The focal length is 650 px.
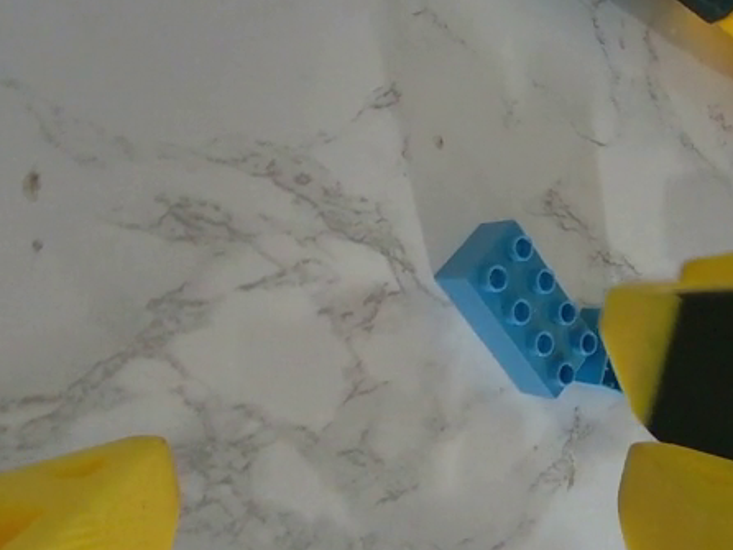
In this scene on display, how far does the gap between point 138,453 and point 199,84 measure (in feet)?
0.458

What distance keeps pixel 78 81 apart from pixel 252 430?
0.114m

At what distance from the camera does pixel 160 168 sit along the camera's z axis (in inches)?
7.53

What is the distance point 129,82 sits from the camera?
188 millimetres

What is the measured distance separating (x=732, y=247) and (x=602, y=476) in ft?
0.471

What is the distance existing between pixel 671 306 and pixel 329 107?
0.126m

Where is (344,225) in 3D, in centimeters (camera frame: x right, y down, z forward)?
(-0.7, -1.7, 22.0)

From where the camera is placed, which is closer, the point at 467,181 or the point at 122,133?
the point at 122,133

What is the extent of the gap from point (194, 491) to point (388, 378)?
0.074 metres

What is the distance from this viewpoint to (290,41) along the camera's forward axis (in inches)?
8.32

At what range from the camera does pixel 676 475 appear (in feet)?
0.252

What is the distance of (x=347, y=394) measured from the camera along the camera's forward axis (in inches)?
8.64

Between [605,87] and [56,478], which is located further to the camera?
[605,87]

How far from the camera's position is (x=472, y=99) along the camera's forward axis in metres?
0.247

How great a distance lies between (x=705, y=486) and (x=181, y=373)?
0.501ft

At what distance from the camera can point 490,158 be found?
0.821 feet

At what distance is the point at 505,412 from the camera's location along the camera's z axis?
0.827ft

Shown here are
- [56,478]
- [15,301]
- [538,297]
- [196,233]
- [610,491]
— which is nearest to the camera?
[56,478]

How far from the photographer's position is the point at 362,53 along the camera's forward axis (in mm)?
224

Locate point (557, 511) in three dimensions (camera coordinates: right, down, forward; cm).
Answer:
(8.0, 9.9, 26.5)

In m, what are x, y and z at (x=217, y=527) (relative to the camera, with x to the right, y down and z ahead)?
(-0.045, 0.077, 0.197)

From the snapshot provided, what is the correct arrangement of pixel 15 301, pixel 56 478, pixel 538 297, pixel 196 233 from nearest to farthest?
pixel 56 478
pixel 15 301
pixel 196 233
pixel 538 297

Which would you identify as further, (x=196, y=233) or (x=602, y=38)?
(x=602, y=38)
